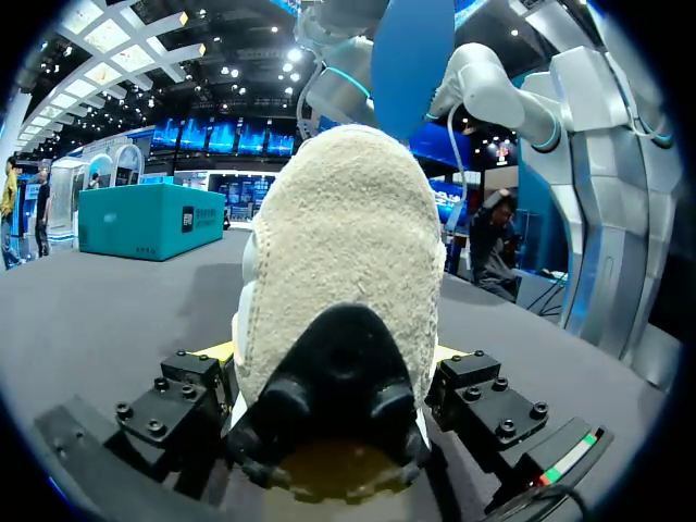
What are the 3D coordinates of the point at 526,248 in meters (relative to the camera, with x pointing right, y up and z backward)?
(1.715, 0.113, -1.617)

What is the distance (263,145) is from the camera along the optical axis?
194.83 inches

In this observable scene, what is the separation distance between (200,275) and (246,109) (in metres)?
6.28

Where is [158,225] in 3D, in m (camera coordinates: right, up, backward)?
(-0.319, 0.061, -0.305)

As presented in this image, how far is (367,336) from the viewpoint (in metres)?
0.05

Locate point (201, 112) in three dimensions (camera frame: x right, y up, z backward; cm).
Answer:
(-371.8, 395.0, -434.6)

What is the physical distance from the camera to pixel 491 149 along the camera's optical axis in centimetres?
398.2

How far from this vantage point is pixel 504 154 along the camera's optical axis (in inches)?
142.89

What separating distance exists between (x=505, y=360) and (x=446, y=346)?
2.32 inches

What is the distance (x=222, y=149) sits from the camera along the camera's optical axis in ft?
15.47

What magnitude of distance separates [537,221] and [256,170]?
5542mm

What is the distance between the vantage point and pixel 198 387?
0.06 m

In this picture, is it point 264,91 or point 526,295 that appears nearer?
point 526,295

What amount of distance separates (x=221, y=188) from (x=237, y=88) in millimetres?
2696

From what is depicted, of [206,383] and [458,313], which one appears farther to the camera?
[458,313]

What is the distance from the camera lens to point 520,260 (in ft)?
5.51

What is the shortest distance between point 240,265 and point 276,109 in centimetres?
607.3

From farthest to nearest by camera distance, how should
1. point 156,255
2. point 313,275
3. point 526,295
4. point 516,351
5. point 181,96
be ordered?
point 181,96, point 526,295, point 156,255, point 516,351, point 313,275

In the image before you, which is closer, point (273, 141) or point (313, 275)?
point (313, 275)

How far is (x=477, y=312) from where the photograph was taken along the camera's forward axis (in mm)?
266

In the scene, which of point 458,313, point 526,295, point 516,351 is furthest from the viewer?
point 526,295

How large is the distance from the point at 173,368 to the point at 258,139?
6.04 m

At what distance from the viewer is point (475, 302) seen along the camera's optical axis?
306 mm
